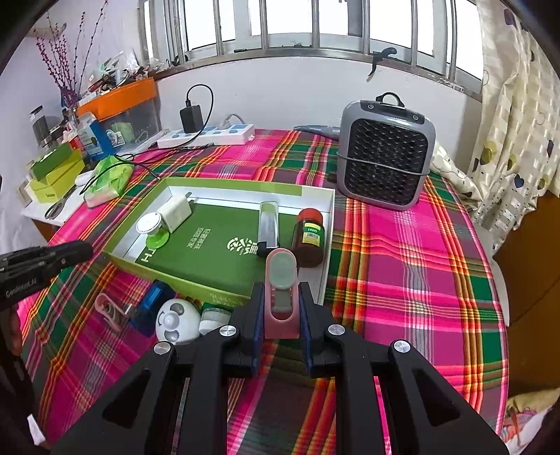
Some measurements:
I'd like to know the distance between the blue block @ 151,306 and the small white jar @ 213,316. Answer in millimeters.
About 65 mm, straight-line.
In this image, which is closer: the white round toy @ 176,320 or the silver tube @ 267,222?
That would be the white round toy.
Checking: how far is the power strip @ 207,134 from my camera right now in millimeters?
Approximately 432 mm.
How far away from the viewer does the red-capped brown bottle @ 308,238 sit in millimeters?
It's about 188 mm away.
Depth of the small white jar @ 213,316 from the viewer in millimeters?
I'd say 147 mm.
Find the distance between the pink holder @ 280,280 and the camera. Answer in millimeters.
I'd say 111 mm.
How far is the blue block @ 151,306 from me, looking through this camera in millimeters?
Roughly 158 mm from the viewpoint.
Give me the range from the camera to the grey heater @ 385,161. Answer in millimeters.
It's roughly 215 mm from the lens.
